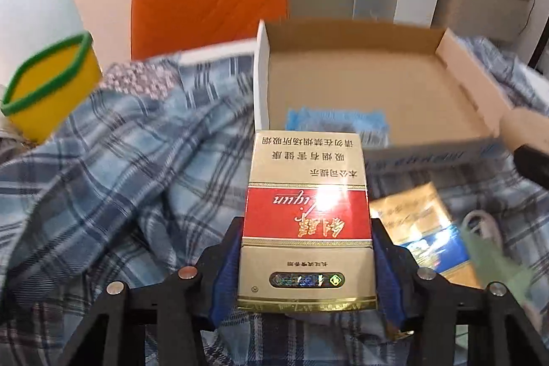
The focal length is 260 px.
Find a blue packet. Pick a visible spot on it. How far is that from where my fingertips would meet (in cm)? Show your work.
Where the fingertips would meet: at (303, 223), depth ~ 13.1 cm
Blue packet: at (339, 123), depth ~ 17.7 cm
Forward = object depth - fingertip depth = 17.7 - 13.1 = 4.6 cm
Right of the fingertips ~ 2.5 cm
Down from the fingertips ~ -5.7 cm
Total distance = sqrt(forward**2 + right**2 + down**2) = sqrt(4.6**2 + 2.5**2 + (-5.7)**2) = 7.7 cm
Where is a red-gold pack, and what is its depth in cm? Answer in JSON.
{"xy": [307, 220], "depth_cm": 10.5}
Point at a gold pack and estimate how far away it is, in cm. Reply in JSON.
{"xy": [420, 224], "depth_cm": 13.7}
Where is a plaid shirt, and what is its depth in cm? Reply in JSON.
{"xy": [107, 178], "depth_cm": 14.4}
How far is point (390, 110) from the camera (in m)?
0.233
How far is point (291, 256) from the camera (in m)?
0.097
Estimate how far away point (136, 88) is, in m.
0.225
